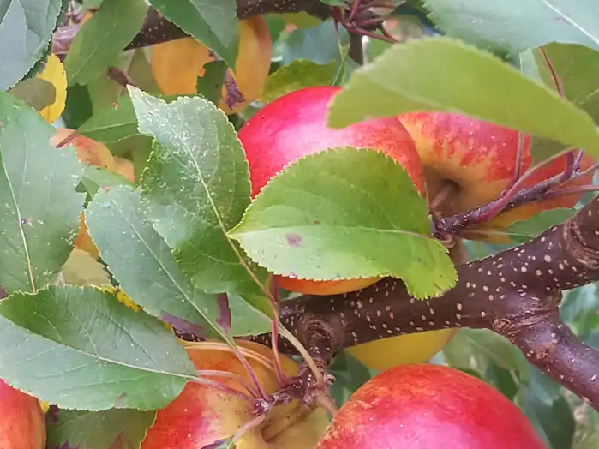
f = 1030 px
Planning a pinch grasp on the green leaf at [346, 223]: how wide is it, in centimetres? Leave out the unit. 3.5
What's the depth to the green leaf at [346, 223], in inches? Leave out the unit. 10.9
